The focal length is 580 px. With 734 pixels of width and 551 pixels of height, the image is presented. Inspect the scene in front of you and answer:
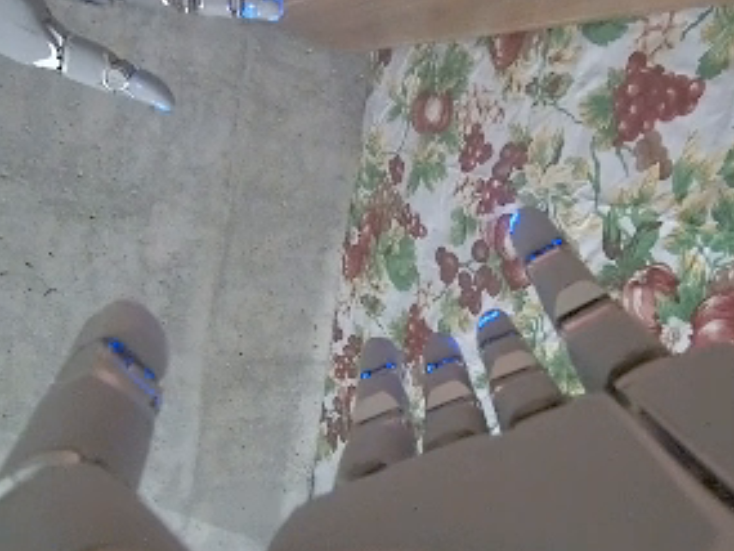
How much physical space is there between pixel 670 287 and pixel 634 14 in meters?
0.248

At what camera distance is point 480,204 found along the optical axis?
0.723m

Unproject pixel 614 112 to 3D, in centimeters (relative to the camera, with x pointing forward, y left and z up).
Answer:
(56.3, -25.2, 15.1)

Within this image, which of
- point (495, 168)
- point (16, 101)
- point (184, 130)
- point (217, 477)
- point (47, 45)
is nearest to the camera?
point (47, 45)

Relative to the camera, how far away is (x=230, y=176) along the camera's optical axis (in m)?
0.935

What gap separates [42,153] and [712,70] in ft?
2.625

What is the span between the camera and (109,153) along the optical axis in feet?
2.802

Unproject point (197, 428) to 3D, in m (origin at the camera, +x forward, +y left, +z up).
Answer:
(0.973, 0.271, -0.232)

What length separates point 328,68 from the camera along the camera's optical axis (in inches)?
39.02

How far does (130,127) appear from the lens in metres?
0.861

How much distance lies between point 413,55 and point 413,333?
1.264ft

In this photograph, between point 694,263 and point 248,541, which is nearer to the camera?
point 694,263

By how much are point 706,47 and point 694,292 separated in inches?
7.93

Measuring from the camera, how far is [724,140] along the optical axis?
467 millimetres

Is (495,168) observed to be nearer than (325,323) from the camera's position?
Yes

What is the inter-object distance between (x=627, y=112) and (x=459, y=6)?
8.64 inches

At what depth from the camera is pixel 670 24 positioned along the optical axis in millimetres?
521

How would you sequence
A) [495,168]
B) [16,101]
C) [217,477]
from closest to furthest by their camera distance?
[495,168] → [16,101] → [217,477]

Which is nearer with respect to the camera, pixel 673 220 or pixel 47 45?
pixel 47 45

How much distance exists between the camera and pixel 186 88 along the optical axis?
2.922 ft

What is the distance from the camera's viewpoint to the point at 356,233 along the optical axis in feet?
3.208

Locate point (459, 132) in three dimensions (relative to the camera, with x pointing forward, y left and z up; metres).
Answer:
(0.769, -0.128, 0.175)

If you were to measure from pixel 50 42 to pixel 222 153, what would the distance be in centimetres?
58.2
